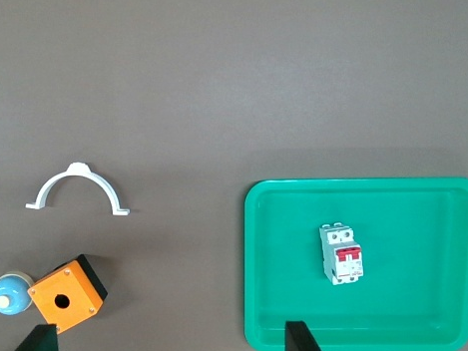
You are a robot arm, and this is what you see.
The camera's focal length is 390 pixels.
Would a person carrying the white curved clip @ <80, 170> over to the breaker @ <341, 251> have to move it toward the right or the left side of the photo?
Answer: right
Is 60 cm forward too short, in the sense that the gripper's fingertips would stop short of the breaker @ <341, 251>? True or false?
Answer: false
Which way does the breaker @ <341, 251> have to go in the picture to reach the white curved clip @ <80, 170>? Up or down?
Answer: up
